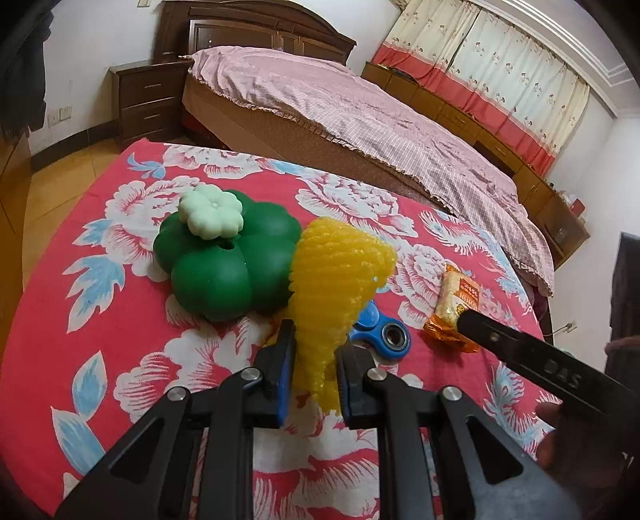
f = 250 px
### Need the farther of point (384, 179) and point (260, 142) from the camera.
Point (260, 142)

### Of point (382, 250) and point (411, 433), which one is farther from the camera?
Point (382, 250)

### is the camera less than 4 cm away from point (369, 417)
No

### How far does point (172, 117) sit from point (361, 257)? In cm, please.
152.4 cm

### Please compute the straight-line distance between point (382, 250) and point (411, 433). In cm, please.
6.6 cm

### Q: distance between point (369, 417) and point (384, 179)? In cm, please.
67.0 cm

